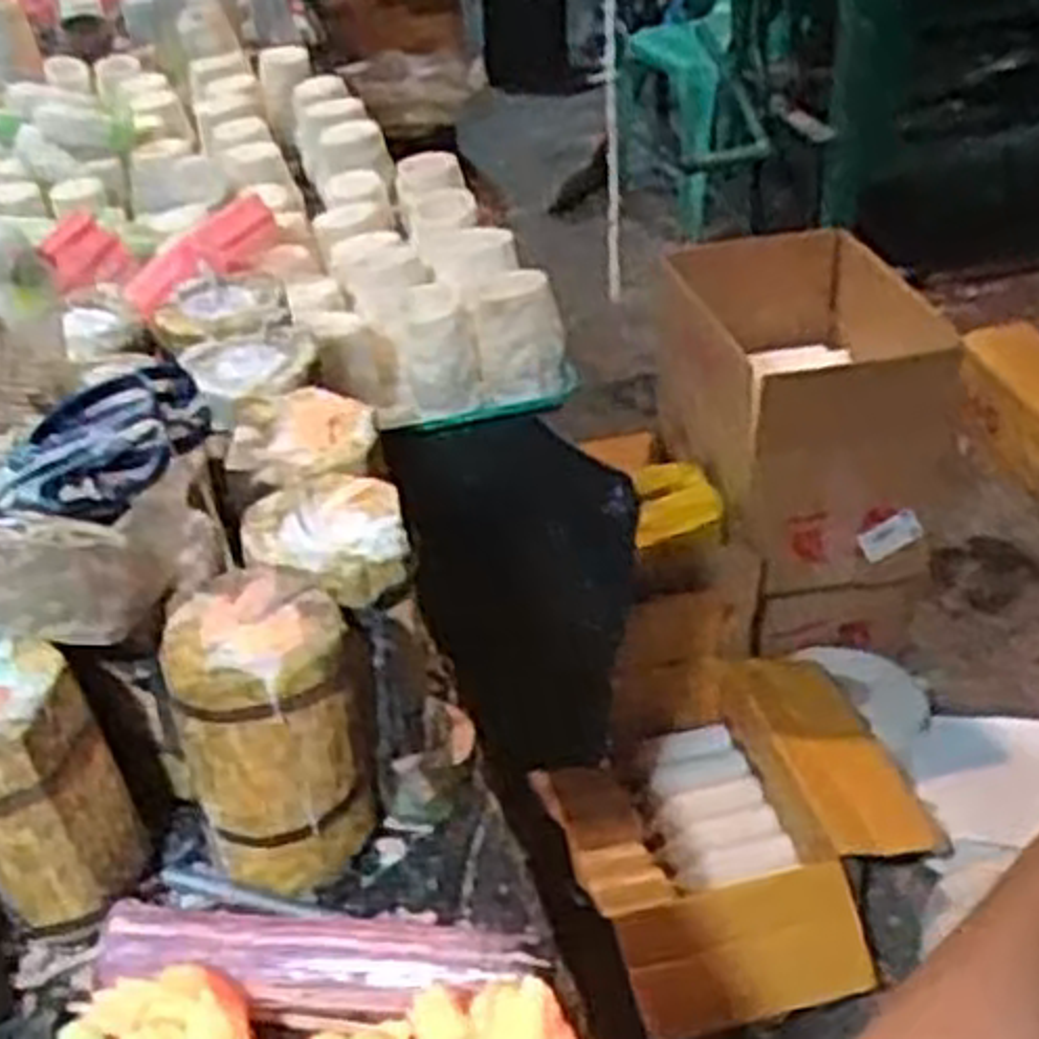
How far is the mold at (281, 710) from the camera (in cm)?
75.5
